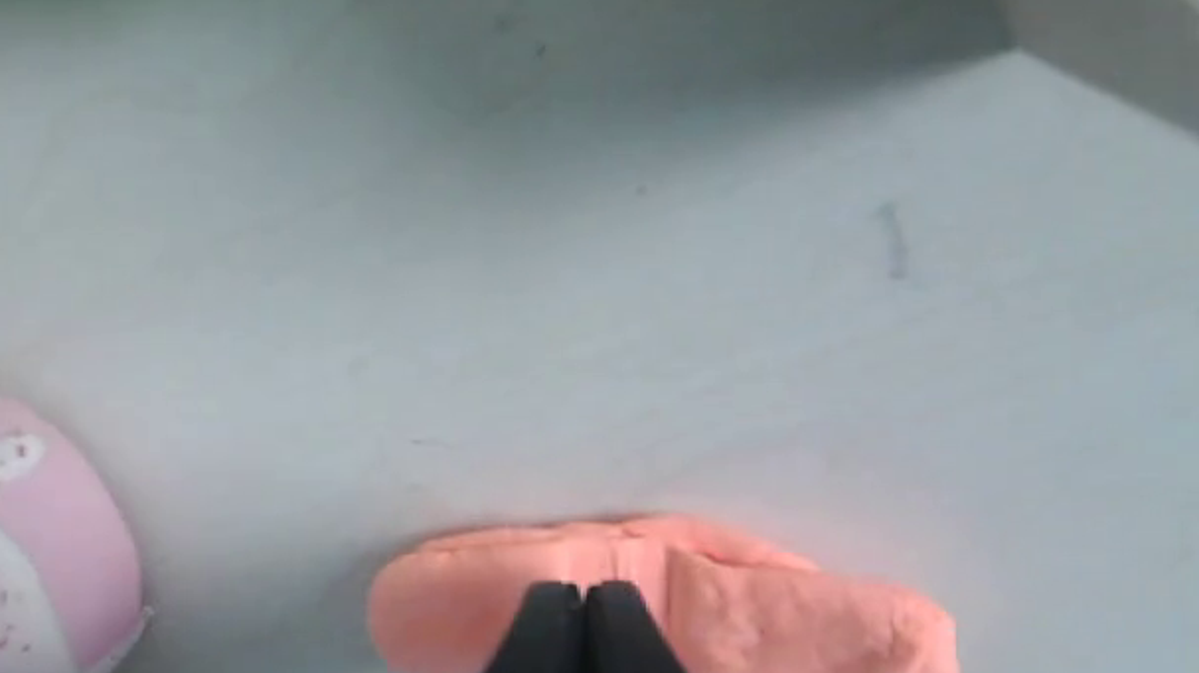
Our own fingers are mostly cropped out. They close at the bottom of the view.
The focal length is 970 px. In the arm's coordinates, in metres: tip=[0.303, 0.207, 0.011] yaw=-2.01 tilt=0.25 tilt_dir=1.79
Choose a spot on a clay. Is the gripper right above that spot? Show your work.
Clay: pixel (797, 642)
Going straight down, the gripper lands at: (608, 569)
Offset right in the picture ~ 0.026 m
Offset up in the picture ~ -0.001 m
Picture right, in the arm's axes = (cos(yaw), sin(yaw)) = (cos(-2.01), sin(-2.01)) = (-0.425, -0.905)
Picture up, in the arm's axes = (-sin(yaw), cos(yaw)) = (0.905, -0.425)
Move = offset right * picture right + offset up * picture up = 0.026 * (-0.425, -0.905) + (-0.001) * (0.905, -0.425) = (-0.012, -0.023) m
Goal = tip + move = (0.303, 0.207) + (-0.012, -0.023) = (0.291, 0.184) m
Length of the move = sqrt((-0.012)**2 + (-0.023)**2) = 0.026 m
Lined up (within 0.02 m)? 0.026 >= 0.02, so no
